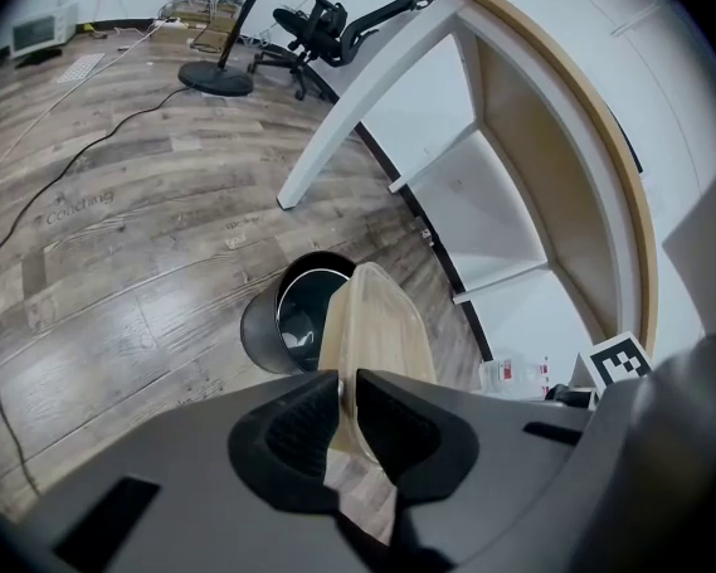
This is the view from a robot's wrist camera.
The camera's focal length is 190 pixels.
What's the camera's distance to the surface at <461, 151>? 40.8 in.
Can you tell how far the surface at <491, 227> is from the camera? It's 45.4 in away.
I need to know: is the surface at <449, 168> over 68 in from the camera? Write 1 for yes and 0 for no. 0
Is the separation between the surface at <251, 326> and the camera under 32 in? Write 1 for yes and 0 for no. 1
For this photo, is the surface at <244, 119> or the surface at <414, 253> closer to the camera? The surface at <244, 119> is in front.
